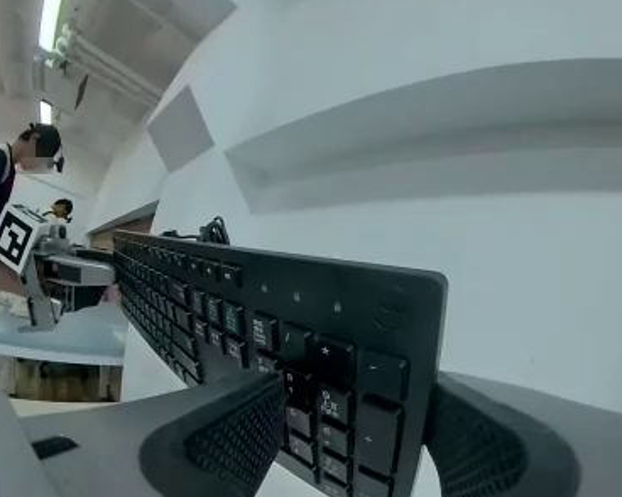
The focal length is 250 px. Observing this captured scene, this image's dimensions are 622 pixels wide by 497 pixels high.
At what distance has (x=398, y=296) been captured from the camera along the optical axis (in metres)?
0.076

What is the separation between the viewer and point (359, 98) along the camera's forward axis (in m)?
0.457

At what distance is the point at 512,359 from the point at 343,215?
461 millimetres

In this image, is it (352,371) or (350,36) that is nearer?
(352,371)

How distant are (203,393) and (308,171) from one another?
0.713 m

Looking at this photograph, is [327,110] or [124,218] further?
[124,218]

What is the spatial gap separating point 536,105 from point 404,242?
37.7 centimetres

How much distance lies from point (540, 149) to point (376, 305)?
541 mm

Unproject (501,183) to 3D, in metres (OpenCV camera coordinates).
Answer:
(0.356, -0.127, 0.394)

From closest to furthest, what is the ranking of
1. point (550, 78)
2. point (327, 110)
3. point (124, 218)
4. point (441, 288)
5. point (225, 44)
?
point (441, 288), point (550, 78), point (327, 110), point (225, 44), point (124, 218)

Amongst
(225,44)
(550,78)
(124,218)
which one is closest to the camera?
(550,78)

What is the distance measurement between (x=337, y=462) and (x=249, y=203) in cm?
82.0

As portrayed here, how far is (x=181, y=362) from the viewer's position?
157 millimetres

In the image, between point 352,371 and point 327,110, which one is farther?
point 327,110

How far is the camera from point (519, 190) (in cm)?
36.9

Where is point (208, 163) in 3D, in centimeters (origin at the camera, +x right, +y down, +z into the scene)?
(-31.4, -25.5, 74.9)

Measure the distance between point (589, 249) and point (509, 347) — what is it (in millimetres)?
215

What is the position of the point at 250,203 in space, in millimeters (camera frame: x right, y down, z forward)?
(-201, -148, 850)

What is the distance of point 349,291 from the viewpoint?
8.5 cm

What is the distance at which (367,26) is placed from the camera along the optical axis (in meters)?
0.512

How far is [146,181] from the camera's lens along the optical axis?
1.453 meters

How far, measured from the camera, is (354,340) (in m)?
0.085

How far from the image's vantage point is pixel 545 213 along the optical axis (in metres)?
0.330
